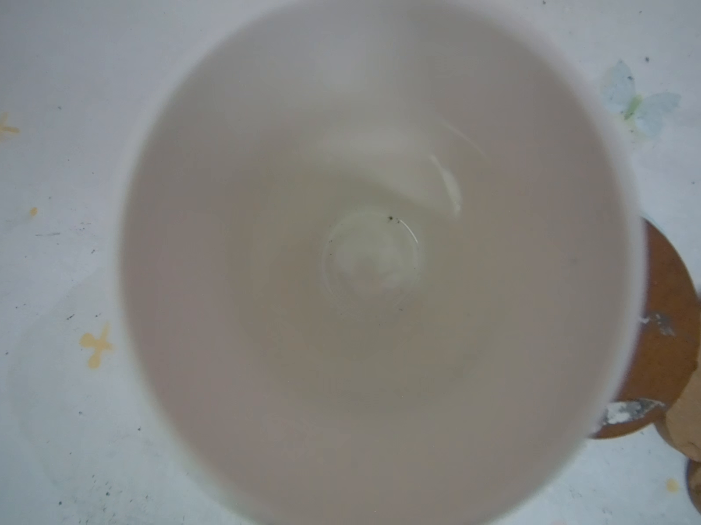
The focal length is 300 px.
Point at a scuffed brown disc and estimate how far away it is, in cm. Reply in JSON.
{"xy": [663, 365], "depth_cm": 14.0}
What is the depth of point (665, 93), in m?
0.170
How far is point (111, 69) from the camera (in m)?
0.177
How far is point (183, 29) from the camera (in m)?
0.180
